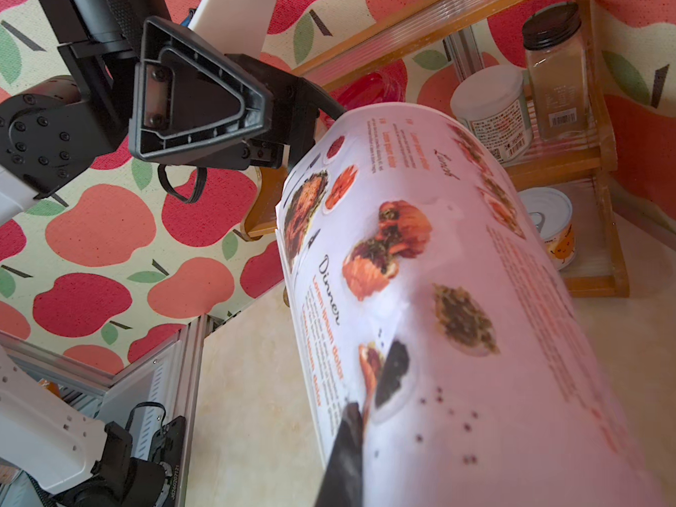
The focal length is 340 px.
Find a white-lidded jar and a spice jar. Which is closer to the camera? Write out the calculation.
White-lidded jar: at (488, 104), depth ≈ 31.6 cm
Spice jar: at (551, 30), depth ≈ 27.7 cm
Compare the depths: 27.7 < 31.6
Answer: spice jar
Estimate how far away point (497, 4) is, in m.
0.267
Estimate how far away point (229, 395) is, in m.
0.584
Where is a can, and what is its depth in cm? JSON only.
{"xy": [548, 206], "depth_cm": 38.6}
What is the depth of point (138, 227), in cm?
62.7
